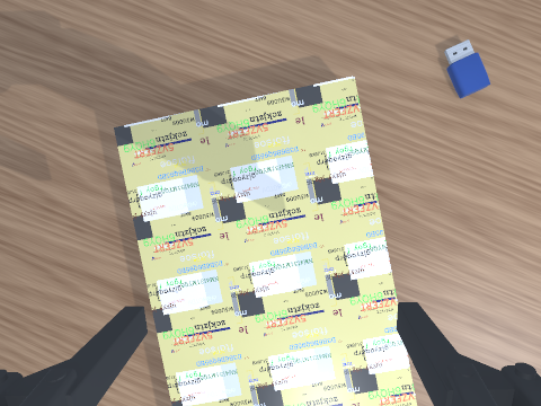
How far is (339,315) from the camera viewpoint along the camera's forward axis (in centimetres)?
18.7

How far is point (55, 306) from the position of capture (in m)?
0.233

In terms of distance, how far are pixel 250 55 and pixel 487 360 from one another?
235 millimetres

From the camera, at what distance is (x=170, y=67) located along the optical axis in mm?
227

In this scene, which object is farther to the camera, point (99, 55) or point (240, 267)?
point (99, 55)

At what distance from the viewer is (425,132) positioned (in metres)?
0.209

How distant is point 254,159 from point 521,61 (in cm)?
16.8

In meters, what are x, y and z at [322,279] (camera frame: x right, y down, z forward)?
(0.029, 0.041, 0.189)

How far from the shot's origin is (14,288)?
237 millimetres

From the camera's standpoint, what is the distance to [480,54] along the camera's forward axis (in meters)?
0.206

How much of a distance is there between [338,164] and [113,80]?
0.150 metres

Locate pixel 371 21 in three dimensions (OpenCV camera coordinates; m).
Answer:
(0.061, -0.108, 0.214)

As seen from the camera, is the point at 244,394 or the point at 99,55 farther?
the point at 99,55

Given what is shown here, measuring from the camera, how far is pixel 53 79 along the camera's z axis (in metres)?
0.236

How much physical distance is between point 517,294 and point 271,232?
0.504 ft

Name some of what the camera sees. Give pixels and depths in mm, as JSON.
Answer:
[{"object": "plug", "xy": [466, 69], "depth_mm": 198}, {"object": "book", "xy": [268, 275], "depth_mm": 192}]

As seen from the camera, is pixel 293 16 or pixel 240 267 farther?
pixel 293 16

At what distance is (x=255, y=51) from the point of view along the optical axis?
221mm
